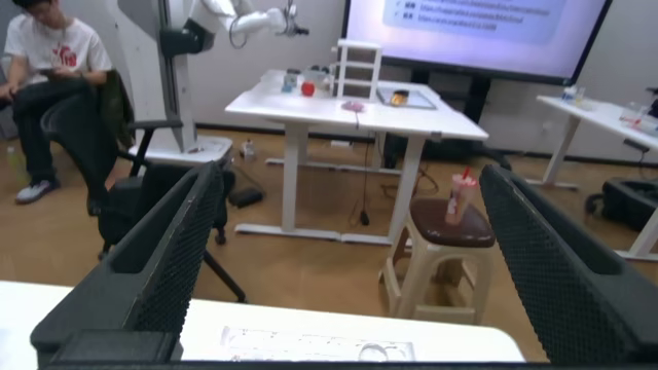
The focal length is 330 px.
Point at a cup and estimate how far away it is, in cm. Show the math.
Position in the image: (465, 185)
Edges: (457, 224), (465, 176)
Apparent size = √((465 − 457)² + (224 − 176)²) = 49 px
Physical size ≈ 18.5 cm
Distance from the camera = focal length × physical size / apparent size = 330 × 18.5 / 49 = 124.6 cm
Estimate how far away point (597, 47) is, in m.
2.757
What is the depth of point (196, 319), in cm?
50.0
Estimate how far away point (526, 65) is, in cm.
261.0
